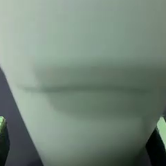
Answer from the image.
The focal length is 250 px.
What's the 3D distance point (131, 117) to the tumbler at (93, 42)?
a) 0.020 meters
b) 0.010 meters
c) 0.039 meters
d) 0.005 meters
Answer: c
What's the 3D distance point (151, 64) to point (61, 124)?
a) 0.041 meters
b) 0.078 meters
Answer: a
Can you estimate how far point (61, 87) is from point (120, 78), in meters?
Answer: 0.018 meters
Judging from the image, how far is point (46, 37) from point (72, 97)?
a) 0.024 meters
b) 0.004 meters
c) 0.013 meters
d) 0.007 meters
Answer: a
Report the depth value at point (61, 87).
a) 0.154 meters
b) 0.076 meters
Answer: b
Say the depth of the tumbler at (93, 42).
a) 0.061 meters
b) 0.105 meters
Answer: a
